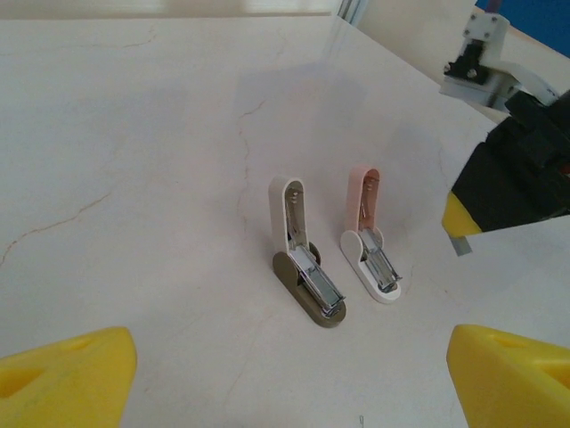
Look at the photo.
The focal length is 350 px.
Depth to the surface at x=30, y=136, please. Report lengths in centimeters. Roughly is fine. 28 cm.
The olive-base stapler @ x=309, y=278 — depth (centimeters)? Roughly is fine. 25 cm.
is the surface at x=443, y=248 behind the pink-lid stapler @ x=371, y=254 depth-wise Yes.
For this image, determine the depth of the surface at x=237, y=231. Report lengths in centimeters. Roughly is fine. 28 cm.
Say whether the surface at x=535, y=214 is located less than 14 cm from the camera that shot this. No.
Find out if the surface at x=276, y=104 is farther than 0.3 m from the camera Yes.
